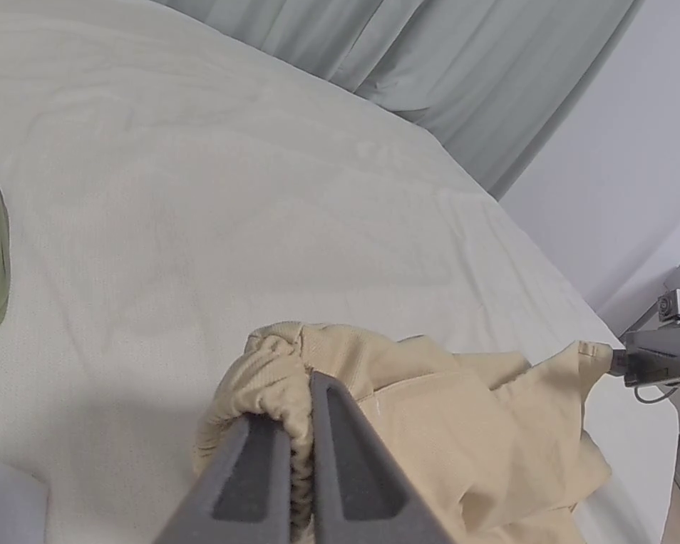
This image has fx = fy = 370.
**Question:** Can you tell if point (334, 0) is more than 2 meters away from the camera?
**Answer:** Nope.

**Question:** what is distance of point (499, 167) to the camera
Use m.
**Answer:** Looks like 1.947 meters.

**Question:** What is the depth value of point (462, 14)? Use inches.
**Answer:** Roughly 45.8 inches from the viewpoint.

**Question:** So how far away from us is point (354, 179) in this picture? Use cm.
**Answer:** Roughly 62.1 centimeters.

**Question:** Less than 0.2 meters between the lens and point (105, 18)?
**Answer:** Nope.

